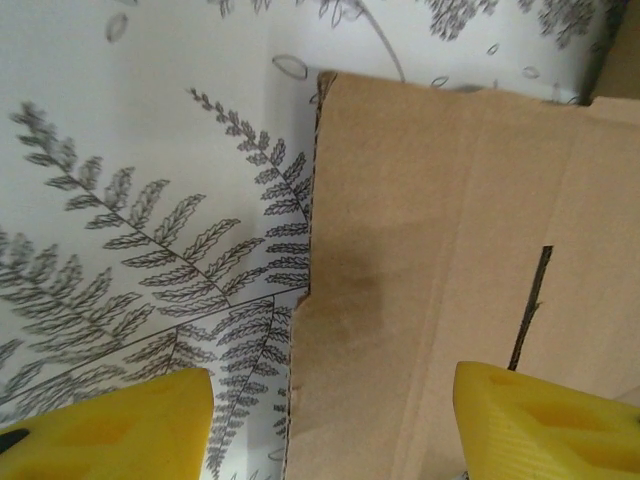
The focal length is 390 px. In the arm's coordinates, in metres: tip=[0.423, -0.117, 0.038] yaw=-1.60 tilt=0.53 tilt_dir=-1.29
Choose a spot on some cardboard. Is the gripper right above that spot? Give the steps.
Cardboard: at (445, 190)
Spot straight below the gripper: (302, 351)
Offset right in the picture ~ 0.048 m
Offset up in the picture ~ 0.039 m
Picture right, in the arm's axes = (cos(yaw), sin(yaw)) = (cos(-1.60), sin(-1.60)) = (-0.029, -1.000)
Picture up, in the arm's axes = (-sin(yaw), cos(yaw)) = (1.000, -0.029)
Move = offset right * picture right + offset up * picture up = 0.048 * (-0.029, -1.000) + 0.039 * (1.000, -0.029) = (0.038, -0.049) m
Goal = tip + move = (0.423, -0.117) + (0.038, -0.049) = (0.461, -0.166) m
Length of the move = sqrt(0.038**2 + (-0.049)**2) = 0.062 m
Lined up (within 0.02 m)? 0.062 >= 0.02, so no
